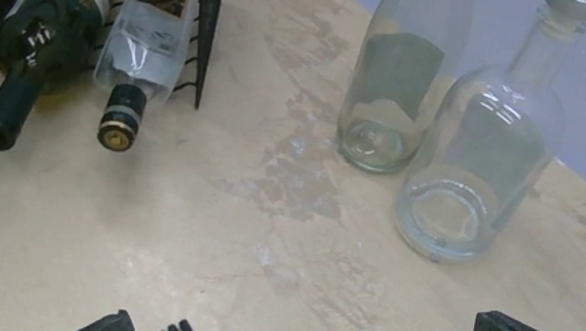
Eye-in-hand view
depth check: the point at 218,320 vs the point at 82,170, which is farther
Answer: point at 82,170
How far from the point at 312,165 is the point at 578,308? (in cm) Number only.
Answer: 26.4
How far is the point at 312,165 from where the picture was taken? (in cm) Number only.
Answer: 55.5
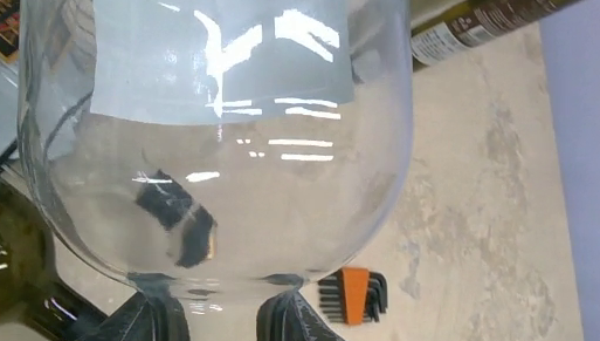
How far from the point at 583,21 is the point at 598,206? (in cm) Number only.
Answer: 27.7
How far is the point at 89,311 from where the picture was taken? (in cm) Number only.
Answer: 24.8
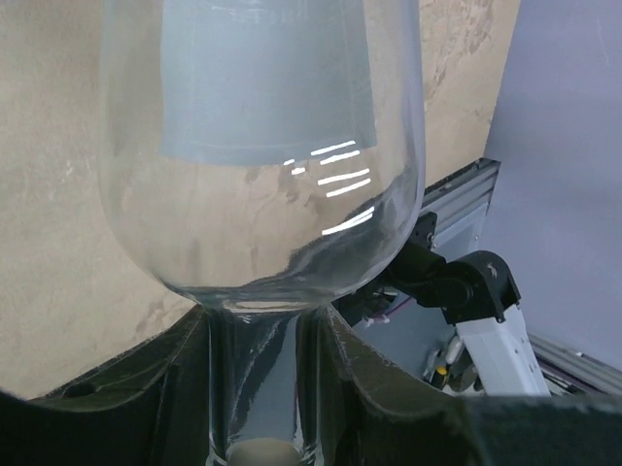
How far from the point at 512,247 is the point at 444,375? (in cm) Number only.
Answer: 32.7
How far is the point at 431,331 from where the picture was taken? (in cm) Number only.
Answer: 80.6
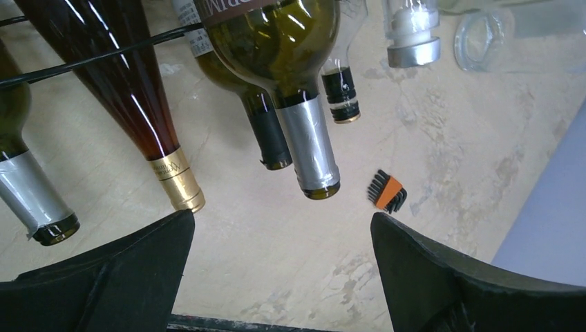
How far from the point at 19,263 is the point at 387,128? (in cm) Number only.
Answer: 43.1
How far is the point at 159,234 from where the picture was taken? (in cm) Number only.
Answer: 11.0
